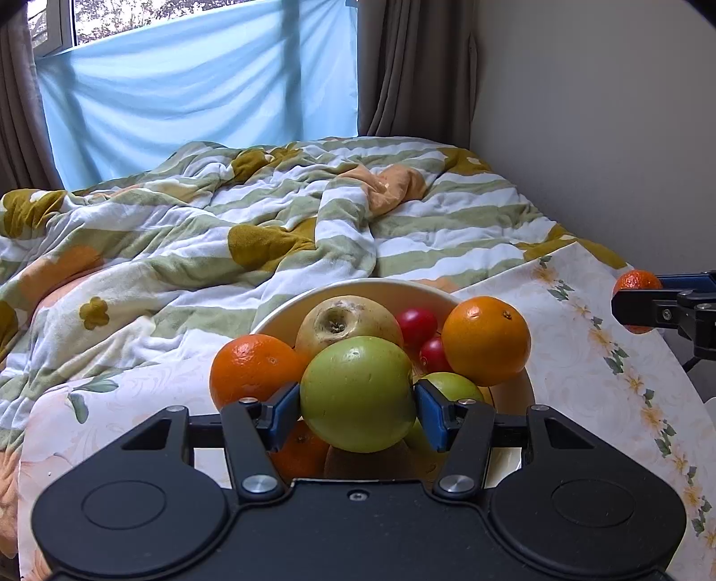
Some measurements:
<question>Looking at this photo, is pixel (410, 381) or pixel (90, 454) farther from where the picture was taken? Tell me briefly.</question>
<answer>It's pixel (90, 454).</answer>
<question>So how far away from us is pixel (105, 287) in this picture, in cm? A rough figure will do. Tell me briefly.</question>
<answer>Estimated at 50 cm.</answer>
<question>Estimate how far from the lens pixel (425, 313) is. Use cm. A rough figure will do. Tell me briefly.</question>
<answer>24 cm or so.</answer>
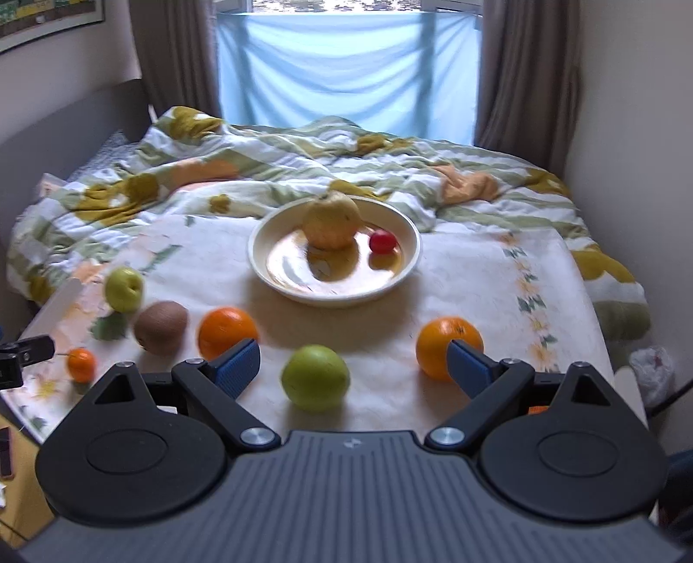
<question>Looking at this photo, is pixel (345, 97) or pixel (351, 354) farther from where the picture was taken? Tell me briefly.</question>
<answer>It's pixel (345, 97).</answer>
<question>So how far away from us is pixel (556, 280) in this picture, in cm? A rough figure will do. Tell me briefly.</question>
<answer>Estimated at 35 cm.</answer>
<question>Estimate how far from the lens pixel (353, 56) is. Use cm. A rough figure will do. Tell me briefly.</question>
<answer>130 cm or so.</answer>
